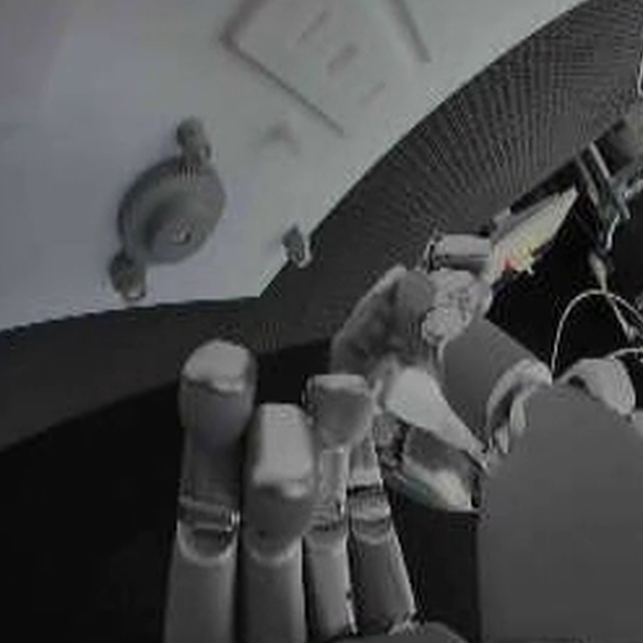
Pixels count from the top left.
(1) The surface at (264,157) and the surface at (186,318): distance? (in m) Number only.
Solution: 0.145
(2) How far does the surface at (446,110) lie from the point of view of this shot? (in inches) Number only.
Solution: 10.5
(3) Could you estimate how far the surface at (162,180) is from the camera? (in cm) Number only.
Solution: 16.7
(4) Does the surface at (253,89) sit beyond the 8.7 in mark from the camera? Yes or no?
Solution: No
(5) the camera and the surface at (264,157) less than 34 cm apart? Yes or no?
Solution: Yes
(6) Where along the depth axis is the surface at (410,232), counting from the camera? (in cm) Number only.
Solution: 46.0
